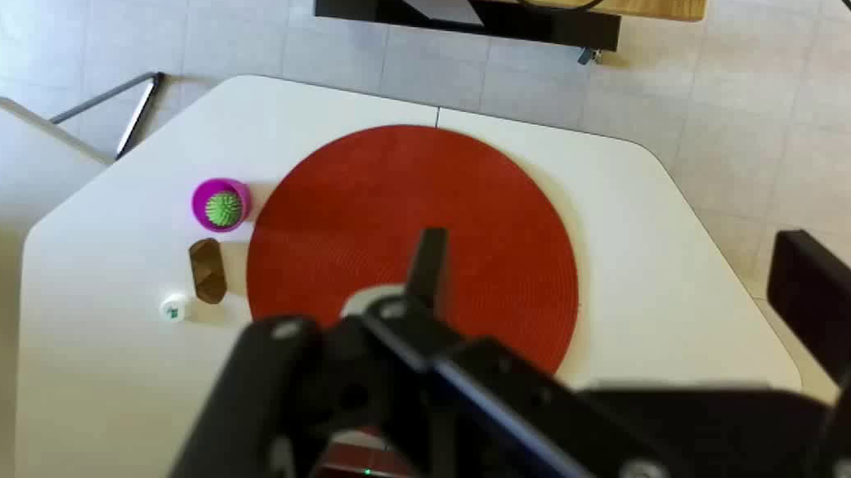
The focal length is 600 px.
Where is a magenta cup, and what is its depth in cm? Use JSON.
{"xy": [221, 185], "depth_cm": 65.6}
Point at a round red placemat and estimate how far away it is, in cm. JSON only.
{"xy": [395, 180], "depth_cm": 65.9}
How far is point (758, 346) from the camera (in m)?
0.672
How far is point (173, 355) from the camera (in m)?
0.709
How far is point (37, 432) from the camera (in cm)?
73.5
